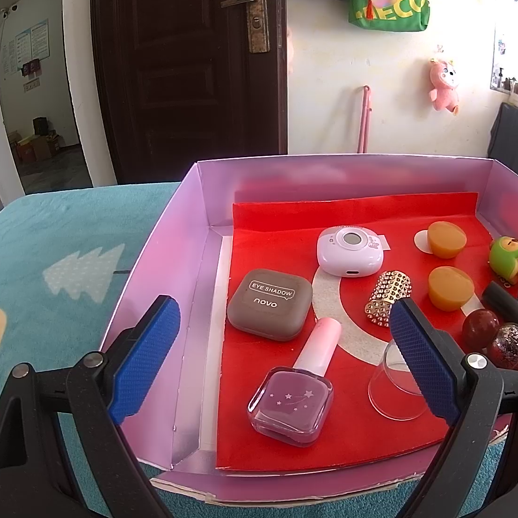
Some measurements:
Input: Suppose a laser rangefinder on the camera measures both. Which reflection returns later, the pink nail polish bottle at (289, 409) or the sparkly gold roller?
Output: The sparkly gold roller.
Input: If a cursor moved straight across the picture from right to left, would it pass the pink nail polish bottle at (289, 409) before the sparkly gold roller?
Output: No.
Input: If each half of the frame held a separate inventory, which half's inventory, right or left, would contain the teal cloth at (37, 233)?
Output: Left.
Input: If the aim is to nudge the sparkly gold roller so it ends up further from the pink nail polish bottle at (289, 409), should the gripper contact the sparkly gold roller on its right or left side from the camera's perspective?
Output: Left.
